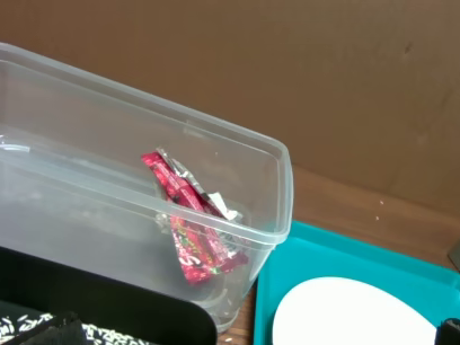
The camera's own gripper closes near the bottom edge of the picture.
(1) In 3D, how far are the fingertips from the red wrapper? Roughly is fine. Don't use digits.
Solution: Sixteen centimetres
